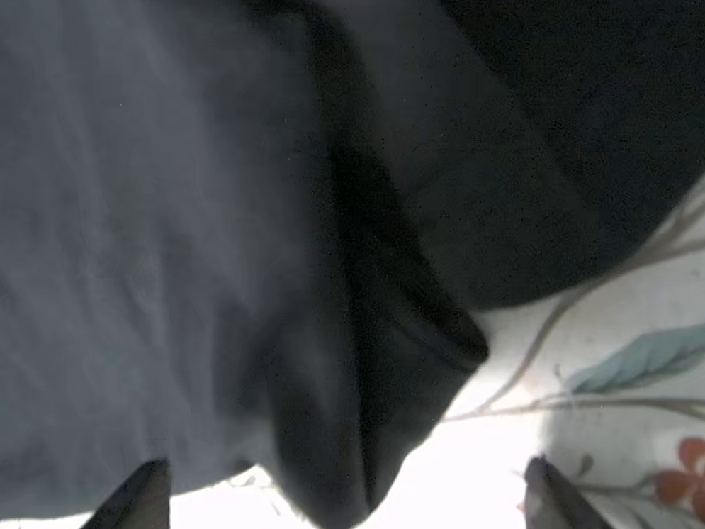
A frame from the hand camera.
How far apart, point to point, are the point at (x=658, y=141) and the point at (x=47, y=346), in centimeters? 16.7
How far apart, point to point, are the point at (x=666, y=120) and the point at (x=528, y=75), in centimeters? 2.3
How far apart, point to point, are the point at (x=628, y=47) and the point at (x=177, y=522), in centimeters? 17.7
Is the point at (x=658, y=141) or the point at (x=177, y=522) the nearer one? point at (x=658, y=141)
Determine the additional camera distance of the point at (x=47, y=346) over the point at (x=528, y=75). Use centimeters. 6.8
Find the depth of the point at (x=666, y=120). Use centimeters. 7.8
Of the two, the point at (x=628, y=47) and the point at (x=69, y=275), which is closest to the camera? point at (x=628, y=47)
